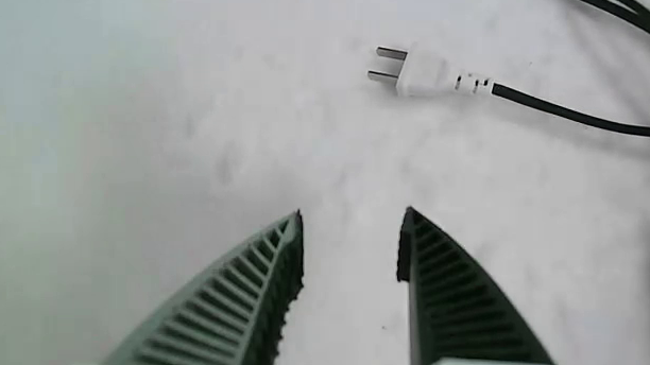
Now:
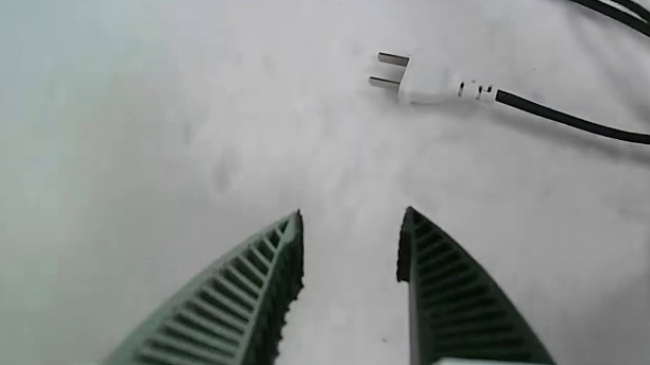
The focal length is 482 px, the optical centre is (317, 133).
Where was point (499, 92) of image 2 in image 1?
[495, 86]
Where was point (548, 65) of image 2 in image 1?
[544, 59]
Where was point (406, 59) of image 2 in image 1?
[404, 53]
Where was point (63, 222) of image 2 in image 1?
[66, 216]
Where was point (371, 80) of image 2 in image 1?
[369, 74]
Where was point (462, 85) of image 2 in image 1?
[459, 79]
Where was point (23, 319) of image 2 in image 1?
[29, 313]
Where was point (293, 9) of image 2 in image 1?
[292, 4]
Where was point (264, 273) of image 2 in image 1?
on the gripper
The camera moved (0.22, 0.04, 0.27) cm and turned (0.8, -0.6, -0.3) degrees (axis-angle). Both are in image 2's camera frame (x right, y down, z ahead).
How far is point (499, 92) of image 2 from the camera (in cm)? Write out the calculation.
In image 1: (495, 86)
Lens distortion: small
With the camera's turn undone = (495, 86) rotated by (-0.8, 0.6, 0.3) degrees = (501, 94)
Disparity in x = 501 - 499 = 2 px, too small to triangulate
Estimated depth ~ 18.2 cm
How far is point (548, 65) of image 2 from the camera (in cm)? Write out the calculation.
In image 1: (544, 59)
Lens distortion: small
With the camera's turn undone = (544, 59) rotated by (-0.8, 0.6, 0.3) degrees = (550, 67)
Disparity in x = 550 - 548 = 2 px, too small to triangulate
Estimated depth ~ 18.8 cm
